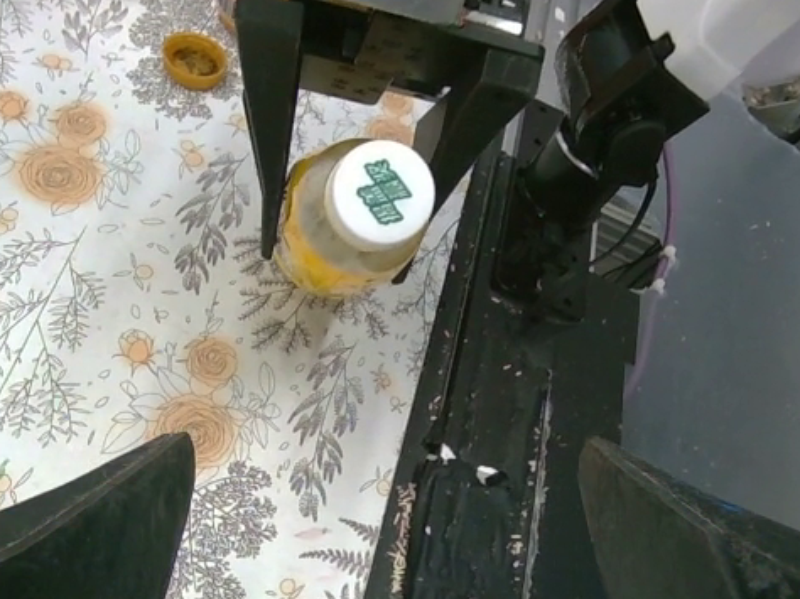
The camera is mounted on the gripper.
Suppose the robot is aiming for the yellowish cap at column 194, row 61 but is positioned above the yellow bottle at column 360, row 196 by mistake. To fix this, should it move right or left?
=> Left
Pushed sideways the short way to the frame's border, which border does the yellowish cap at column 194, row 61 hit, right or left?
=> Left
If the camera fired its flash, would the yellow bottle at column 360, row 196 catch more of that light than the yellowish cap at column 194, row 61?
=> Yes
